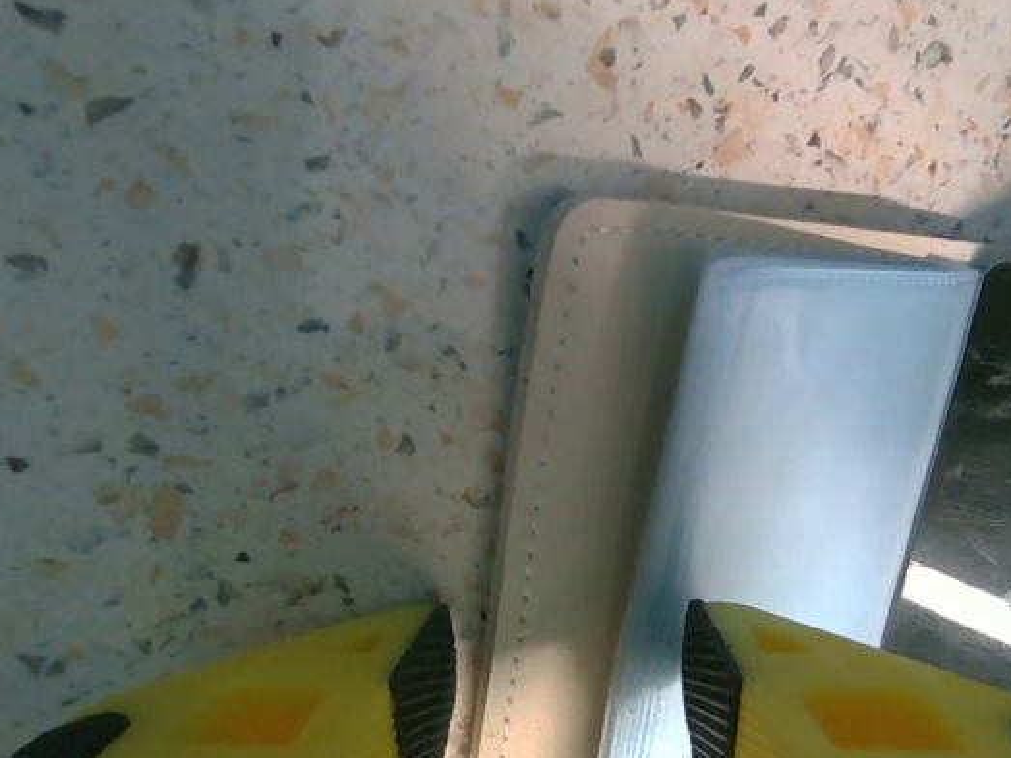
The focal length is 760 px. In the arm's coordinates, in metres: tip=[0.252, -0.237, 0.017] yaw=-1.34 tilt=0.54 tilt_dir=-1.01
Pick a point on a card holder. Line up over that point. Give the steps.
Card holder: pixel (789, 459)
Where the gripper would land: (546, 614)
Offset right in the picture ≈ 0.036 m
Offset up in the picture ≈ 0.016 m
Picture right, in the arm's axes = (cos(yaw), sin(yaw)) = (cos(-1.34), sin(-1.34)) = (0.229, -0.973)
Picture up, in the arm's axes = (-sin(yaw), cos(yaw)) = (0.973, 0.229)
Move = offset right * picture right + offset up * picture up = 0.036 * (0.229, -0.973) + 0.016 * (0.973, 0.229) = (0.024, -0.031) m
Goal = tip + move = (0.252, -0.237) + (0.024, -0.031) = (0.276, -0.268) m
Length of the move = sqrt(0.024^2 + (-0.031)^2) = 0.039 m
Already lined up (within 0.02 m)? 0.039 >= 0.02, so no
